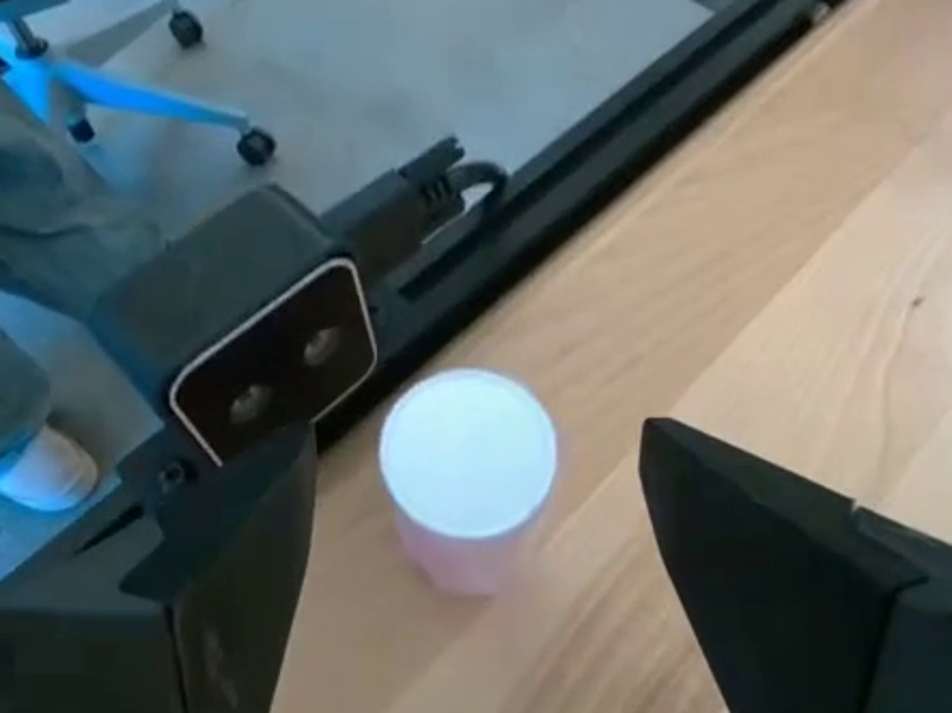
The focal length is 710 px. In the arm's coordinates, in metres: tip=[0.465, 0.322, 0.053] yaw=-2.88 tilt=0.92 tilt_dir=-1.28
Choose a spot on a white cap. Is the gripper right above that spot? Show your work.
White cap: at (468, 468)
Where the gripper would land: (493, 457)
Gap right in the picture: about -0.004 m
Gap up in the picture: about -0.004 m
Picture right, in the arm's axes = (cos(yaw), sin(yaw)) = (cos(-2.88), sin(-2.88)) = (-0.966, -0.259)
Picture up, in the arm's axes = (-sin(yaw), cos(yaw)) = (0.259, -0.966)
Move = gap right * picture right + gap up * picture up = -0.004 * (-0.966, -0.259) + (-0.004) * (0.259, -0.966) = (0.003, 0.005) m
Goal = tip + move = (0.465, 0.322) + (0.003, 0.005) = (0.468, 0.327) m
Distance to move = sqrt(0.003^2 + 0.005^2) = 0.006 m
Lined up (within 0.02 m)? 0.006 < 0.02, so yes
